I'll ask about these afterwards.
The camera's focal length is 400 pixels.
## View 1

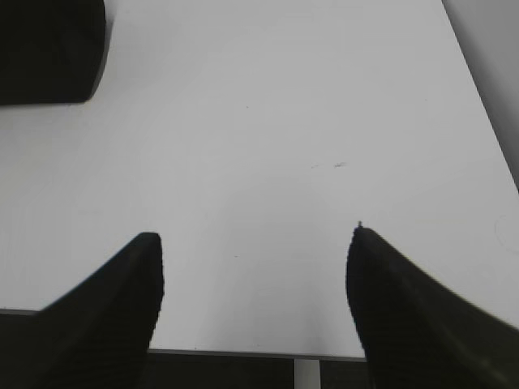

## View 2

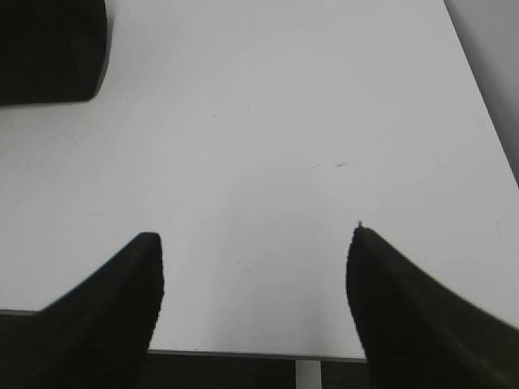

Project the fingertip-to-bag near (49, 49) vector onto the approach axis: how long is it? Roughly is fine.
Looks like 31 centimetres.
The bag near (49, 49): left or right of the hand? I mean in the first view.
Left.
